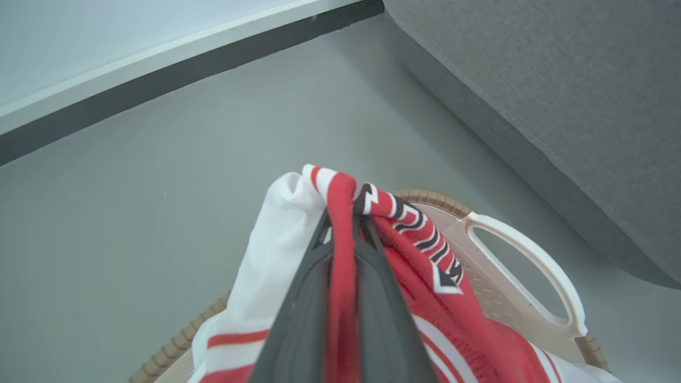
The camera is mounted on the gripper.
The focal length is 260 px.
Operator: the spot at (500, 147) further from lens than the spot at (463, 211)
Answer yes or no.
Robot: Yes.
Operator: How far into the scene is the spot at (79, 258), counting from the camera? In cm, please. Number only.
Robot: 28.1
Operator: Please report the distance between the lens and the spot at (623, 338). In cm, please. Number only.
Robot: 34.5
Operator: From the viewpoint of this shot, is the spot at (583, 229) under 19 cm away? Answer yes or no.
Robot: No.
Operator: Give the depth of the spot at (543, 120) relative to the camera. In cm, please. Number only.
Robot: 27.0
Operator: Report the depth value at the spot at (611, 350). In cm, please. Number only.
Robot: 33.5
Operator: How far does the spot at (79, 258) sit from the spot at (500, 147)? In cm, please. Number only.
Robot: 53.8
